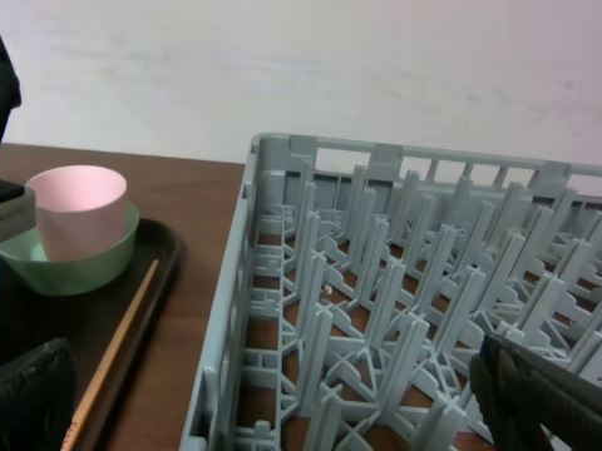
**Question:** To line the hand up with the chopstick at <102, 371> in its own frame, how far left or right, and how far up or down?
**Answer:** Left by 11.1 centimetres and down by 13.1 centimetres.

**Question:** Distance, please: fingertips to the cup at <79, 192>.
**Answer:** Around 30.7 centimetres.

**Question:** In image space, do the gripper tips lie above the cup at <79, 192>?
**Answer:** No.

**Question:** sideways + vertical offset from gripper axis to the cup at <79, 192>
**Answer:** Left by 16.3 centimetres and down by 4.9 centimetres.

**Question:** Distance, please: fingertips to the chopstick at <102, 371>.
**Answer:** Around 21.7 centimetres.

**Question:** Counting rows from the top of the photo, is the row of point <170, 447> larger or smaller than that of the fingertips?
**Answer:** Larger.

